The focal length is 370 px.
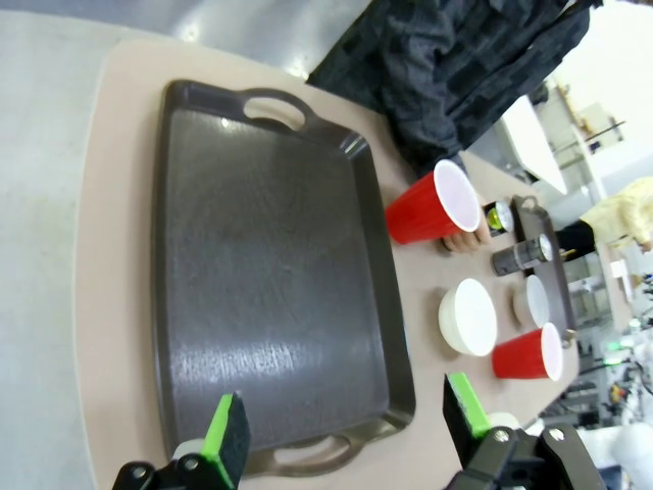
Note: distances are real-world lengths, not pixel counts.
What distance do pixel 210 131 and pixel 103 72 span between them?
14.0cm

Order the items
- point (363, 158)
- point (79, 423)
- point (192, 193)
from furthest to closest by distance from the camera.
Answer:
point (363, 158), point (192, 193), point (79, 423)

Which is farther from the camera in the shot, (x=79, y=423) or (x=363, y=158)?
(x=363, y=158)

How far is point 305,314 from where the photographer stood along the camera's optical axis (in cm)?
38.8

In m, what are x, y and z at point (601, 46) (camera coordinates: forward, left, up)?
(2.592, -2.950, 2.155)

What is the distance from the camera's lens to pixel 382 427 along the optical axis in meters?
0.40

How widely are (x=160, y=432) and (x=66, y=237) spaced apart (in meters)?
0.18

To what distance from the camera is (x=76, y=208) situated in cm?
27.8

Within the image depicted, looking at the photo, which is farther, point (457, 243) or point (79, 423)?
point (457, 243)

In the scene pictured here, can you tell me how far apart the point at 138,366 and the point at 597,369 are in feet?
12.70

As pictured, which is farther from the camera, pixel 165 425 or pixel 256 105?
pixel 256 105

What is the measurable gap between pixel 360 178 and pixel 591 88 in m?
3.96

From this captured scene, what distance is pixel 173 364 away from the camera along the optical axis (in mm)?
295

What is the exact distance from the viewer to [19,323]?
223 millimetres

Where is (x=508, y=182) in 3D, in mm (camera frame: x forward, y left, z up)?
(872, -497, 185)

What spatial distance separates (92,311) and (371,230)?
13.24 inches

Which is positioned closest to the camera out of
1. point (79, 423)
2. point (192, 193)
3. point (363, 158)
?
point (79, 423)

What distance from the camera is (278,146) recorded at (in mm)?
431

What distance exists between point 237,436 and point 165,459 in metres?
0.22

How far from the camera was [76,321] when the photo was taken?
0.25 m

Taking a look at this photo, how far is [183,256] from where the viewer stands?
1.064 feet

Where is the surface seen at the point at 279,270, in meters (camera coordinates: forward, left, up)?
(0.384, 0.042, -0.018)

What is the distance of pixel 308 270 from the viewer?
1.337ft
